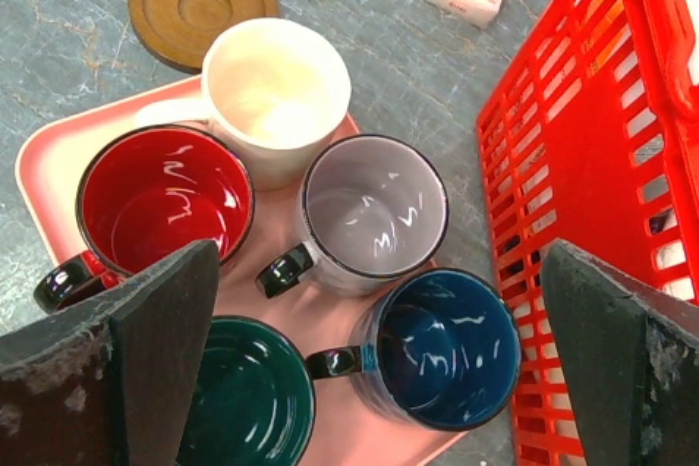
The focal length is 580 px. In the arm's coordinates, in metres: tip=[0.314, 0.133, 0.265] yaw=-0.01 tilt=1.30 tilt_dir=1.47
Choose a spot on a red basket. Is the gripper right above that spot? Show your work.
Red basket: at (598, 71)
Where the gripper would land: (281, 342)
Error right in the picture ≈ 0.146 m
Error up in the picture ≈ 0.132 m
Picture right, in the arm's axes = (cos(yaw), sin(yaw)) = (cos(-0.01), sin(-0.01)) = (1.000, -0.010)
Picture up, in the arm's axes = (-sin(yaw), cos(yaw)) = (0.010, 1.000)
Move = error right × picture right + error up × picture up = 0.146 × (1.000, -0.010) + 0.132 × (0.010, 1.000) = (0.147, 0.131) m
Goal = tip + move = (0.314, 0.133) + (0.147, 0.131) = (0.461, 0.264) m
Distance to move = √(0.147² + 0.131²) = 0.197 m
Lined up (within 0.02 m)? 0.197 ≥ 0.02, so no
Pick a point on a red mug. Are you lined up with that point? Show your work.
Red mug: at (164, 188)
Where the gripper would land: (281, 342)
Error right in the picture ≈ -0.070 m
Error up in the picture ≈ 0.098 m
Picture right, in the arm's axes = (cos(yaw), sin(yaw)) = (cos(-0.01), sin(-0.01)) = (1.000, -0.010)
Picture up, in the arm's axes = (-sin(yaw), cos(yaw)) = (0.010, 1.000)
Move = error right × picture right + error up × picture up = -0.070 × (1.000, -0.010) + 0.098 × (0.010, 1.000) = (-0.069, 0.099) m
Goal = tip + move = (0.314, 0.133) + (-0.069, 0.099) = (0.245, 0.232) m
Distance to move = √((-0.069)² + 0.099²) = 0.121 m
Lined up (within 0.02 m)? 0.121 ≥ 0.02, so no
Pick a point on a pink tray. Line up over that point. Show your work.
Pink tray: at (361, 455)
Where the gripper would land: (281, 342)
Error right in the picture ≈ 0.067 m
Error up in the picture ≈ -0.056 m
Picture right, in the arm's axes = (cos(yaw), sin(yaw)) = (cos(-0.01), sin(-0.01)) = (1.000, -0.010)
Picture up, in the arm's axes = (-sin(yaw), cos(yaw)) = (0.010, 1.000)
Move = error right × picture right + error up × picture up = 0.067 × (1.000, -0.010) + (-0.056) × (0.010, 1.000) = (0.066, -0.057) m
Goal = tip + move = (0.314, 0.133) + (0.066, -0.057) = (0.380, 0.076) m
Distance to move = √(0.066² + (-0.057)²) = 0.087 m
Lined up before the move (within 0.02 m)? 0.087 ≥ 0.02, so no
